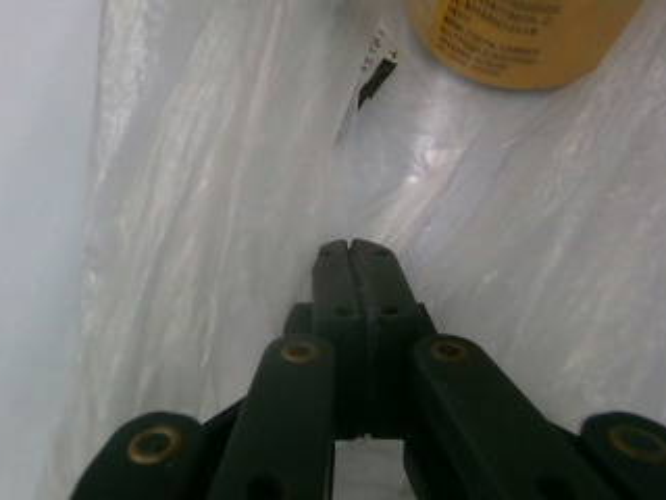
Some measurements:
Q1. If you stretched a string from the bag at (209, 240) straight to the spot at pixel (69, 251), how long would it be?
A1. 46 mm

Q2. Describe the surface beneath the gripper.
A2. crinkled clear plastic over white

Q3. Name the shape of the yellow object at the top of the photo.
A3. round, like a cylinder

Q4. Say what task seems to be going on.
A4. possibly reaching to pick something up

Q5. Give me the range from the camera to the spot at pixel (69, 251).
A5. 128 mm

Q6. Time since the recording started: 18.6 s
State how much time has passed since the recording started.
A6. 18.6 s

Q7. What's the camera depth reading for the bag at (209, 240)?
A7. 117 mm

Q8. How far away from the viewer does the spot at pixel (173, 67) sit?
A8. 131 mm

